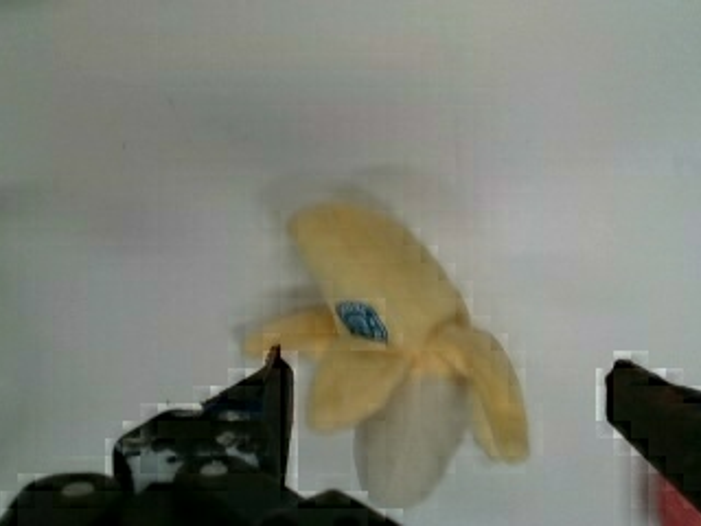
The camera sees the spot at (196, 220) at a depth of 27.3 cm.
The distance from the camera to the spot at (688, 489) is 14.1 cm.
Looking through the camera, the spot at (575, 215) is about 27.0 cm away.
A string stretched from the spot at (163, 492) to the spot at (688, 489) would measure 10.5 cm.
